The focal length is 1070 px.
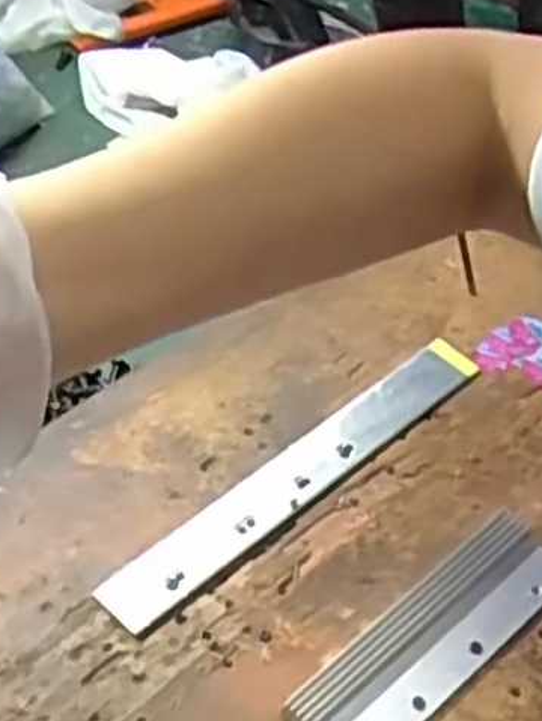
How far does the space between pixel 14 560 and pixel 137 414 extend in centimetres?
9.1

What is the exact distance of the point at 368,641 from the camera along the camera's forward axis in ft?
1.297

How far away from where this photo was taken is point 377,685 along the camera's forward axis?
1.265 ft

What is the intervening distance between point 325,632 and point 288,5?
17.58 inches

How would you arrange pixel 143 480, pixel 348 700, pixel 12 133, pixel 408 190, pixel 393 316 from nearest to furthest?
pixel 408 190, pixel 348 700, pixel 143 480, pixel 393 316, pixel 12 133

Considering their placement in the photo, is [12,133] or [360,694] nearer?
[360,694]

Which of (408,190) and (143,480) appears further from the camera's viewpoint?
(143,480)

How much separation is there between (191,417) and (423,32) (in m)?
0.207

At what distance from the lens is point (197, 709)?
1.246ft

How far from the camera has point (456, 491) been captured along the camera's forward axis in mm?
456

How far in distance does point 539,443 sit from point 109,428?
7.55 inches

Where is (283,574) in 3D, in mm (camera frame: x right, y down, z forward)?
(5, 86, 422)

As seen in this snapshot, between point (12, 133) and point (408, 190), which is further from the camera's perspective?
point (12, 133)

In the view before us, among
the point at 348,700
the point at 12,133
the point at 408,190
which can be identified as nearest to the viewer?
the point at 408,190

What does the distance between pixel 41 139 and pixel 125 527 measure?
0.290 meters

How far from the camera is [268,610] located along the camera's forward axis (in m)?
0.410

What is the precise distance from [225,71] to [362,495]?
1.055 ft

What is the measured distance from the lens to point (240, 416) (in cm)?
47.9

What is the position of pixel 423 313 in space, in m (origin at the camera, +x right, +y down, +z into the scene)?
(0.076, -0.022, 0.532)

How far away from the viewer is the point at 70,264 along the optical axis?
25.9 centimetres

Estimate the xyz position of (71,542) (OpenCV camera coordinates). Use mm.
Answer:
(-81, 74, 426)

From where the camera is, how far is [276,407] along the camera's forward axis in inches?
18.96

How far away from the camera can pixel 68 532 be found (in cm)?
42.9
